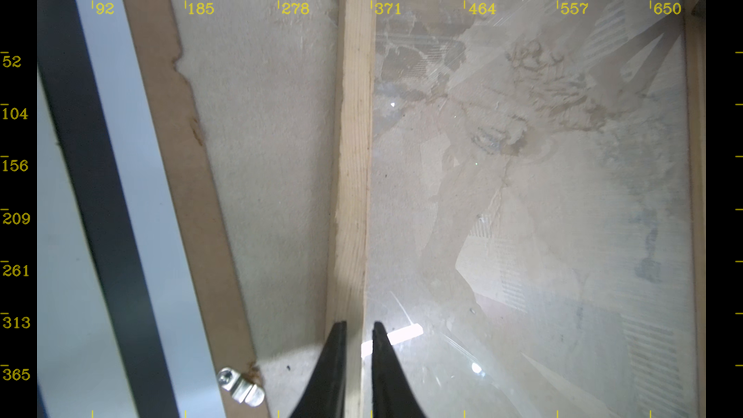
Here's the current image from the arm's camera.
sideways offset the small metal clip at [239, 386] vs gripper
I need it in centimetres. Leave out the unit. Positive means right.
-5
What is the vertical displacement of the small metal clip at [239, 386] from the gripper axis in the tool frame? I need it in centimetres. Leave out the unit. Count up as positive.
-3
